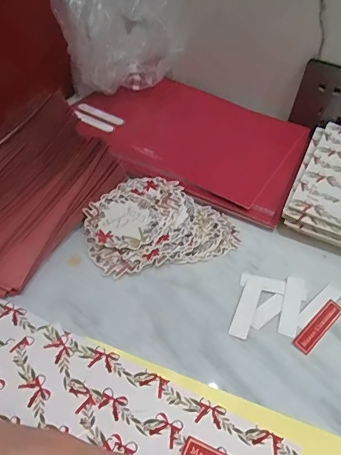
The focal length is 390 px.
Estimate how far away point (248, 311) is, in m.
0.33
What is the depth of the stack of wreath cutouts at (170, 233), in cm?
38.6
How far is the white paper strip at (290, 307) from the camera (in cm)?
34.1
